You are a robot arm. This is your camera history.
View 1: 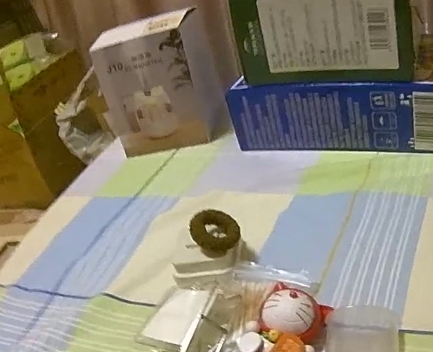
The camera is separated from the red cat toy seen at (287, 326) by 0.306 m.
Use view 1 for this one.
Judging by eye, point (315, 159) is 0.551 m from the camera.
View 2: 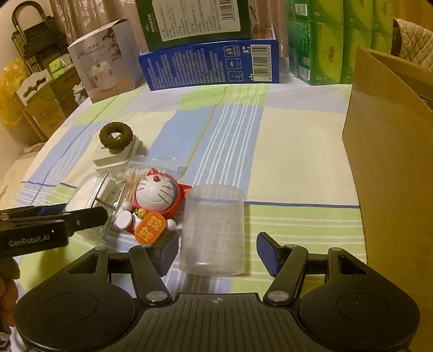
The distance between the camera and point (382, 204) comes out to 0.122 m.
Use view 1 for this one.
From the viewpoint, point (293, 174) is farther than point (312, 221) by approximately 0.083 m.
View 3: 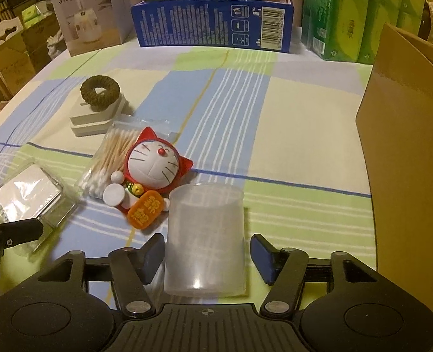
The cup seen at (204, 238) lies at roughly 0.124 m from the camera.
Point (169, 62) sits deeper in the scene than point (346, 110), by 0.078 m.
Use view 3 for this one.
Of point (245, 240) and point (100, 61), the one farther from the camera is point (100, 61).
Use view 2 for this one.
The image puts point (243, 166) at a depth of 0.229 m.
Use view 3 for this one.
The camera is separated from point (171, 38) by 0.367 m.
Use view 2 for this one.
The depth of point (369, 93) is 0.138 m.
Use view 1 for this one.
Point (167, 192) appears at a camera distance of 0.579 m.
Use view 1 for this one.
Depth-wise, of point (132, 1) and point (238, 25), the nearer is point (238, 25).
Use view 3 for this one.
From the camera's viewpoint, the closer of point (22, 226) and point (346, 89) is point (22, 226).
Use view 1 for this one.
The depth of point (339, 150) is 0.555 m.
